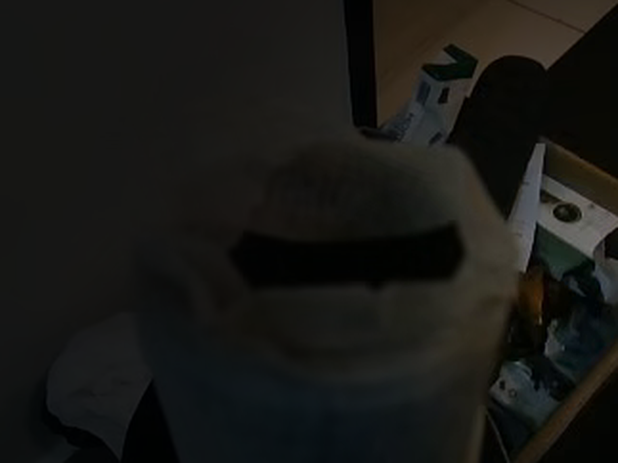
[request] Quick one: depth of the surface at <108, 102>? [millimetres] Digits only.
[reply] 479
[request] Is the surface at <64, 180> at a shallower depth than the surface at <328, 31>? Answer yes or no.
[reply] yes
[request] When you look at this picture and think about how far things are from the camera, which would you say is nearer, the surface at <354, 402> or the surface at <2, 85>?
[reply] surface at <354, 402>
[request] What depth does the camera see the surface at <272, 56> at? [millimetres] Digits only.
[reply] 586
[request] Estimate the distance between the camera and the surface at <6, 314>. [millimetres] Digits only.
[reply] 520
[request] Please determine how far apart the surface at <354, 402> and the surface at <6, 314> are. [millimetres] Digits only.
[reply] 463
